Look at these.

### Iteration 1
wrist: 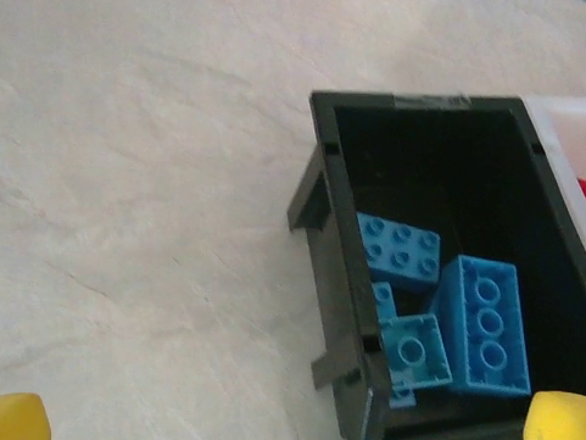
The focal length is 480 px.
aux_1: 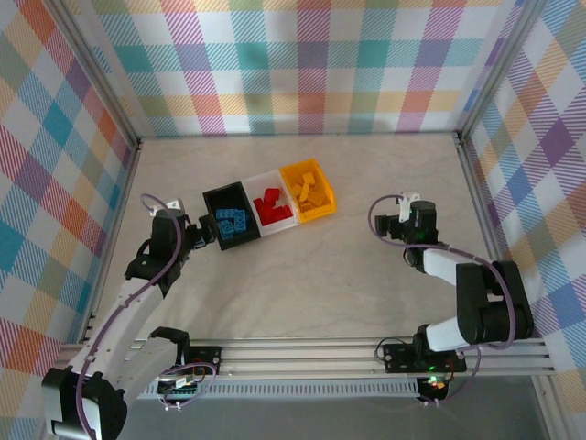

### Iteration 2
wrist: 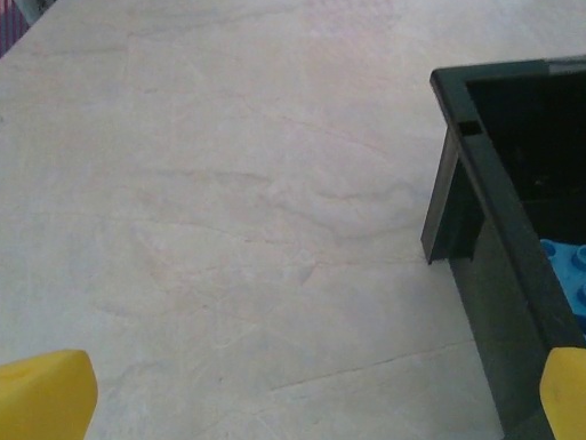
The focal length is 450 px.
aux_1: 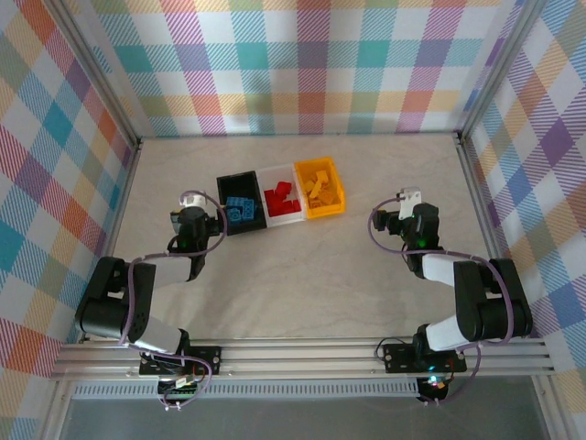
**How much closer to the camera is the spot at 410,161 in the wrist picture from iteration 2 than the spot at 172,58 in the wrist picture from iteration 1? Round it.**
3 inches

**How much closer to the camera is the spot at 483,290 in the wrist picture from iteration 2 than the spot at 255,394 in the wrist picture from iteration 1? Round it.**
3 inches

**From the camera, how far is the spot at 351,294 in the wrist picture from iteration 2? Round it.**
8 inches

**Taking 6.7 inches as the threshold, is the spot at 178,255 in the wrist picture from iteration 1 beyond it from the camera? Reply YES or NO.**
YES

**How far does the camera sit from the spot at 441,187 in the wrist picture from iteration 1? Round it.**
13 inches

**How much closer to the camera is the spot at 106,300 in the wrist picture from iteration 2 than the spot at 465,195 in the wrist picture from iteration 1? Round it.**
3 inches

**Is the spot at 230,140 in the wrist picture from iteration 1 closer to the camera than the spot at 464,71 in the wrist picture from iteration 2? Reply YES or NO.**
NO

